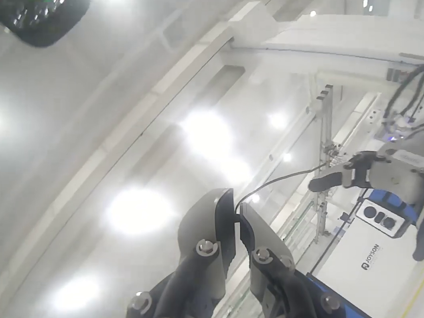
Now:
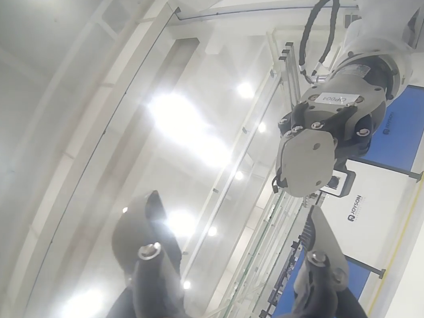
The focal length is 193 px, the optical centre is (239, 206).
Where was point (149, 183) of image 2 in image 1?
[170, 188]
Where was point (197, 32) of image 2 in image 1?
[245, 61]
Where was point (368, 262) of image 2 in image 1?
[375, 317]
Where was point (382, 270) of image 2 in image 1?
out of view
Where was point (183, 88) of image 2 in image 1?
[221, 109]
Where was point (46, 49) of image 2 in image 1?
[107, 49]
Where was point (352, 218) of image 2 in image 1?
[366, 267]
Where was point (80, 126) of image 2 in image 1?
[121, 124]
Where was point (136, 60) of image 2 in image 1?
[185, 77]
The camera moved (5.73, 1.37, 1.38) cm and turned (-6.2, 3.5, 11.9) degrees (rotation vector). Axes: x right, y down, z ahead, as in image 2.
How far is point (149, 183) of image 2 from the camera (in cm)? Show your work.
Match in image 1: (170, 188)
Lens distortion: small
With the camera's turn undone = (170, 188) rotated by (6.2, -3.5, -11.9) degrees = (151, 183)
Parallax in x = 151 - 149 = 2 px, too small to triangulate
Estimated depth ~ 601.0 cm
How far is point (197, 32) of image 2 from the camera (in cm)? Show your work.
Match in image 1: (245, 61)
Lens distortion: too large to triangulate
Estimated depth ~ 535.9 cm
